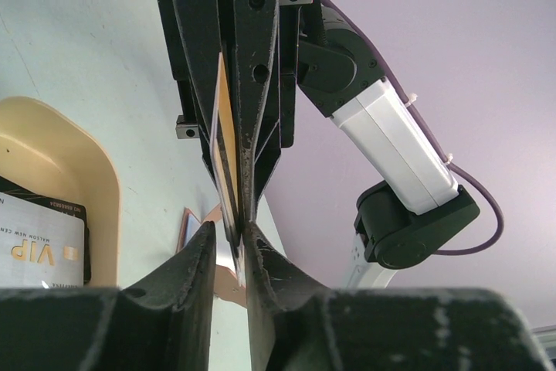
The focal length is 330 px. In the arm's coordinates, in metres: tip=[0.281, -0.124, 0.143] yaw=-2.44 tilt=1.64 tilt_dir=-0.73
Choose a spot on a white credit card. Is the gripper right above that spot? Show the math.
White credit card: pixel (15, 249)
Spot straight below the gripper: (14, 302)
Offset right in the picture ≈ -0.025 m
Offset up in the picture ≈ 0.012 m
Picture right, in the arm's axes = (cos(yaw), sin(yaw)) = (cos(-2.44), sin(-2.44)) = (-0.764, -0.645)
Picture up, in the arm's axes = (-sin(yaw), cos(yaw)) = (0.645, -0.764)
Move = offset right · picture right + offset up · picture up = -0.025 · (-0.764, -0.645) + 0.012 · (0.645, -0.764) = (0.027, 0.007) m
New position = tip + move = (0.281, -0.124) + (0.027, 0.007) = (0.308, -0.117) m
Distance to move = √(0.027² + 0.007²) = 0.028 m
Lined up (within 0.02 m)? 0.028 ≥ 0.02, so no
